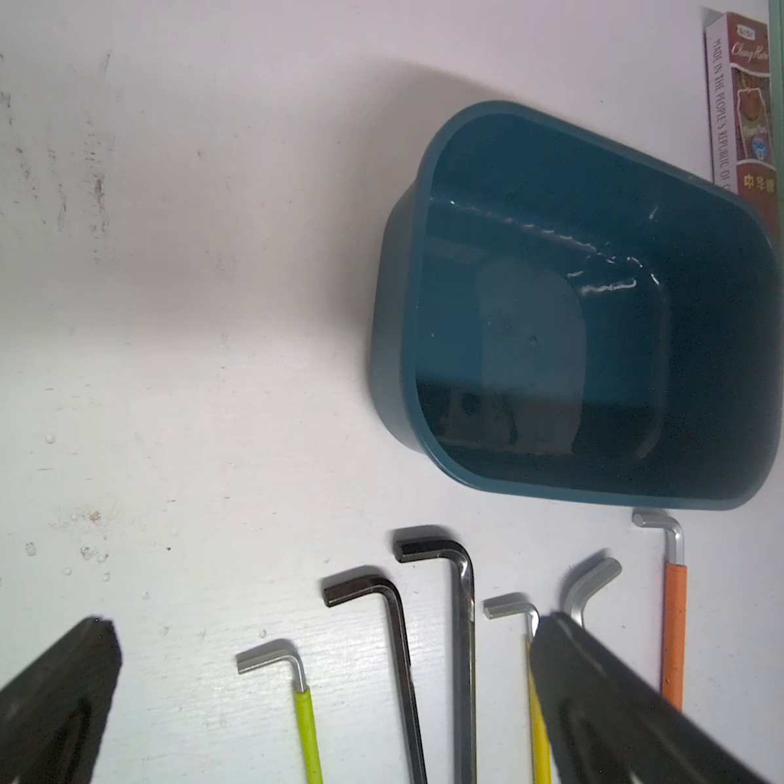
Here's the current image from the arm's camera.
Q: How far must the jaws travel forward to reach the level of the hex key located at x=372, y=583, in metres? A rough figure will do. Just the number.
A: 0.10
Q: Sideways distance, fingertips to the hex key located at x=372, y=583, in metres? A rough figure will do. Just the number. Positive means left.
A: -0.02
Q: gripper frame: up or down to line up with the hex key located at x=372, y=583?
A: down
